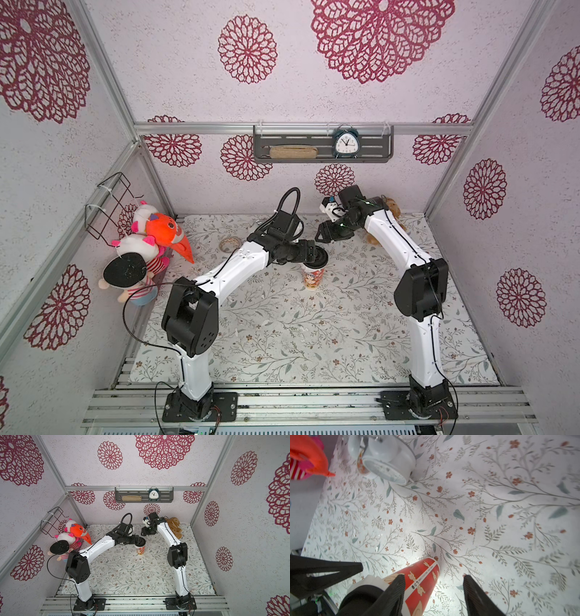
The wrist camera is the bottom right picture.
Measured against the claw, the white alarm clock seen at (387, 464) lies left.
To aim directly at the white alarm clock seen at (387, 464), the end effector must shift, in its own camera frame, up.
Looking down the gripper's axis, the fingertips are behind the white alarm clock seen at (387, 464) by 165 millimetres.
